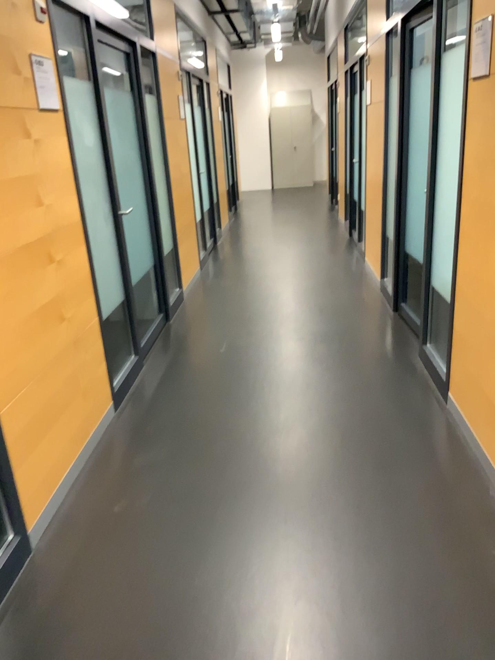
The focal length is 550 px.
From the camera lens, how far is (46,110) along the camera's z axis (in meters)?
2.34

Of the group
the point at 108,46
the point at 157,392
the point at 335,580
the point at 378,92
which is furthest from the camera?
the point at 378,92

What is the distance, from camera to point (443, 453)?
249 centimetres

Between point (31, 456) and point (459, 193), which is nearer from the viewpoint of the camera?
point (31, 456)

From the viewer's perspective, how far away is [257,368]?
3.52 meters

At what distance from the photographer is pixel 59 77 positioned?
2496mm

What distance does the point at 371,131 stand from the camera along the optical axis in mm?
4895

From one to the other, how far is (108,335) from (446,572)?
2021mm

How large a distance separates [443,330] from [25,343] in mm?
1941

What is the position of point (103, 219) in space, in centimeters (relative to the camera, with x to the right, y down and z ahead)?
(-82, -59, 314)

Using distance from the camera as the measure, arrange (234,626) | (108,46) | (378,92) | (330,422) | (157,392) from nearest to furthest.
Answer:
(234,626), (330,422), (157,392), (108,46), (378,92)

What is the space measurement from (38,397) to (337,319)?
2.60 meters

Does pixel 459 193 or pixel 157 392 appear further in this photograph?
pixel 157 392

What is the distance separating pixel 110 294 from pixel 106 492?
46.7 inches

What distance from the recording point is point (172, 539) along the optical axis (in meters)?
2.07

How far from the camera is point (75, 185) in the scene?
2633 millimetres

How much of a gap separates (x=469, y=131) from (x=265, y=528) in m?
1.82

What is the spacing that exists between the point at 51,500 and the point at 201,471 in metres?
0.64

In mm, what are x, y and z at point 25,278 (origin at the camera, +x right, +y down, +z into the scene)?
(-843, -169, 2105)

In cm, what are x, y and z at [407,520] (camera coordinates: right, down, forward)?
(61, 75, 208)

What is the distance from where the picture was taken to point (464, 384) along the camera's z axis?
257 centimetres

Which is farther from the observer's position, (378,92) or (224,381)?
(378,92)

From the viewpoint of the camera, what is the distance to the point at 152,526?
84.5 inches
